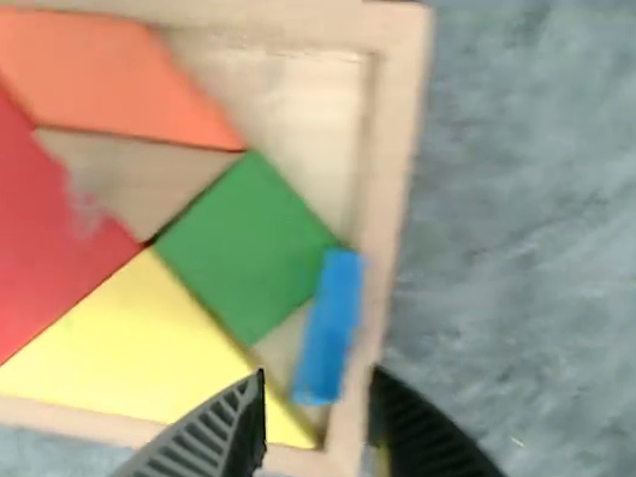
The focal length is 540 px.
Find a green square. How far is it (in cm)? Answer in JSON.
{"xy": [244, 248], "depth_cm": 13.8}
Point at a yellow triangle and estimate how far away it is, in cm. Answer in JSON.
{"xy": [130, 347], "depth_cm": 15.2}
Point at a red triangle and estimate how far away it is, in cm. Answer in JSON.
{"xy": [5, 228], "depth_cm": 14.6}
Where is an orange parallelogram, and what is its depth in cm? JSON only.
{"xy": [83, 72], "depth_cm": 12.7}
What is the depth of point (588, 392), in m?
0.14
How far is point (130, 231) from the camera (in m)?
0.14
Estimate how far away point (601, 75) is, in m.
0.12
